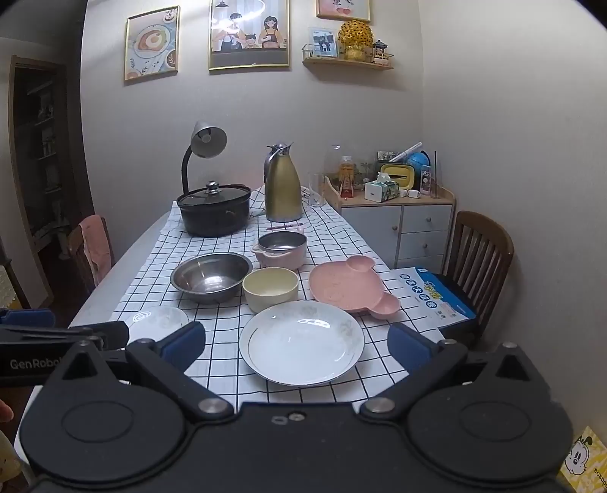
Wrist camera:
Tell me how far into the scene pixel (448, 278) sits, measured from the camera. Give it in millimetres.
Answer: 1202 millimetres
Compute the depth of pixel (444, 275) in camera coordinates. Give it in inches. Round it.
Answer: 52 inches
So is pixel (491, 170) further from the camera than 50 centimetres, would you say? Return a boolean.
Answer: true
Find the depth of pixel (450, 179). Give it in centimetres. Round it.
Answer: 118 centimetres
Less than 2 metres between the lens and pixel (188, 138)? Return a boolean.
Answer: true
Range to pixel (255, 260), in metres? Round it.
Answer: 0.75 metres
